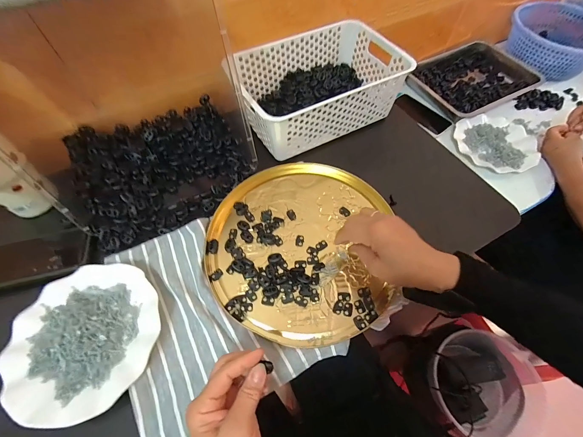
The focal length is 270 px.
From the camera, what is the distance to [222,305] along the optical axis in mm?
381

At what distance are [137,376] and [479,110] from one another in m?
0.914

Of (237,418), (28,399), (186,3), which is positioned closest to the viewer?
(237,418)

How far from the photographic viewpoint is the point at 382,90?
50.3cm

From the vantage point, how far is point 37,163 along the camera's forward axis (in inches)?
18.62

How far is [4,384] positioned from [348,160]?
24.70 inches

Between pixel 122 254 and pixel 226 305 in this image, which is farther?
pixel 122 254

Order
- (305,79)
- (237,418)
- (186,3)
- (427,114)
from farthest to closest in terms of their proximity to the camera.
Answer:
(427,114)
(305,79)
(186,3)
(237,418)

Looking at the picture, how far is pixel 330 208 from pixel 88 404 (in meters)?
0.406

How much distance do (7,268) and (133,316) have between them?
258mm

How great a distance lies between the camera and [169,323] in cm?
37.2

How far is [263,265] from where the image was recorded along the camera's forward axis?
406 mm

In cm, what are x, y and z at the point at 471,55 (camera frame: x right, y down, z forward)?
(55.1, -50.0, 83.7)

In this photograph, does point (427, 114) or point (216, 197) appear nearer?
point (216, 197)

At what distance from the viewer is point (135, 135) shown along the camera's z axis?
0.489 m

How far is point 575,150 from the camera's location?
1.913ft

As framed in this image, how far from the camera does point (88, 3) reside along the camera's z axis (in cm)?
38.3

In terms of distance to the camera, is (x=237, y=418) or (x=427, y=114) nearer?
(x=237, y=418)

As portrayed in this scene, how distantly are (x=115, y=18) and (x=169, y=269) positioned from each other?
0.382 m

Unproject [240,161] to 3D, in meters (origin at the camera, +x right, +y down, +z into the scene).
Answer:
(-0.093, -0.103, 0.495)

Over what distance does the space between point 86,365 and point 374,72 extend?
2.304ft

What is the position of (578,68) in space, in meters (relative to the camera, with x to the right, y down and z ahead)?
(0.811, -0.422, 0.770)

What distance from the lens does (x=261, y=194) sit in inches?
18.68
